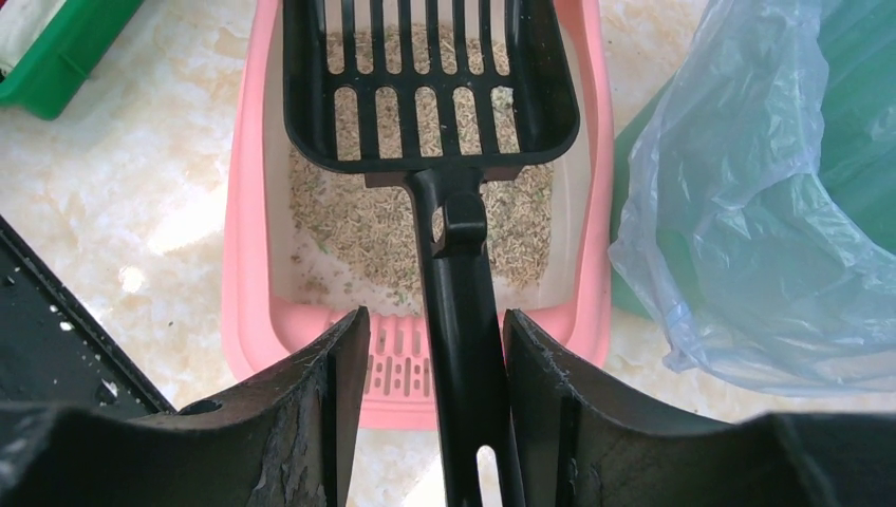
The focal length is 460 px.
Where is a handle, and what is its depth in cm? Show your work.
Position in the image: (455, 271)
Edge pixels: (442, 169), (477, 452)
Span in pixels = √((477 - 442)² + (452 - 169)²) = 285 px
Physical span ≈ 7.8 cm
Depth = focal length · physical span / span in pixels = 460 · 7.8 / 285 = 12.6 cm
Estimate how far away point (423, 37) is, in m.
0.150
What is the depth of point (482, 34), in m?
0.153
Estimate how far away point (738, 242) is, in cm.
21.4
